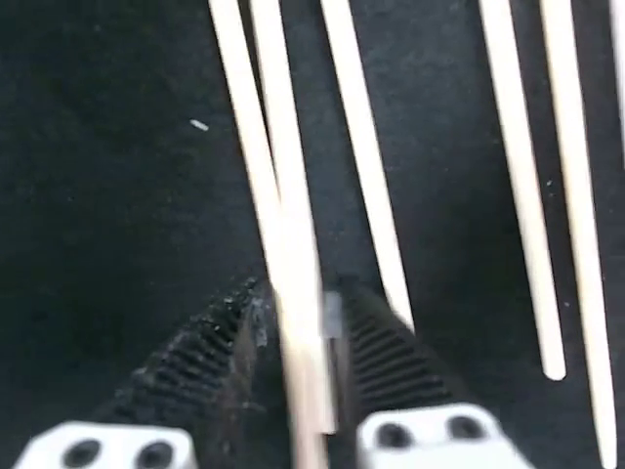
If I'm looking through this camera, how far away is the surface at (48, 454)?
2.7 inches

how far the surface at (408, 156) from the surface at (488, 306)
1.9 inches

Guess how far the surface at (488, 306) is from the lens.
4.9 inches

